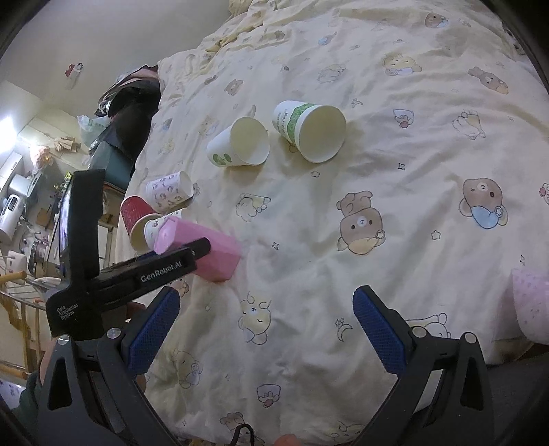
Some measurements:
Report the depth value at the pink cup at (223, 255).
25 centimeters

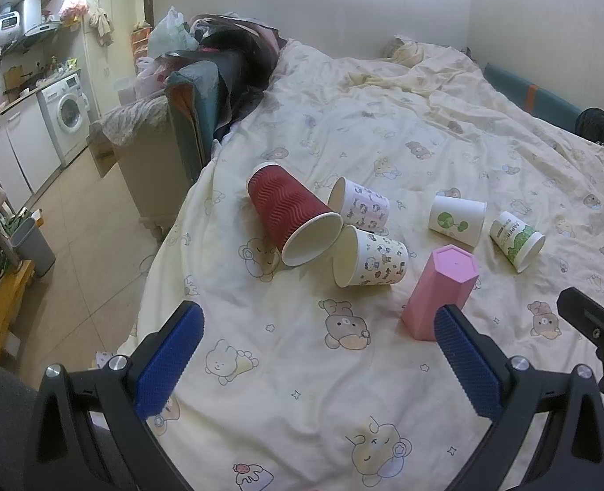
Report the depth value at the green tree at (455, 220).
34 centimeters

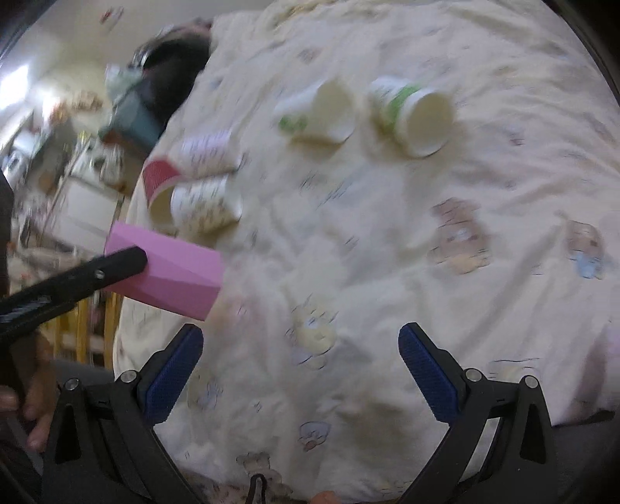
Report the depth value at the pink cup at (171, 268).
16 centimeters

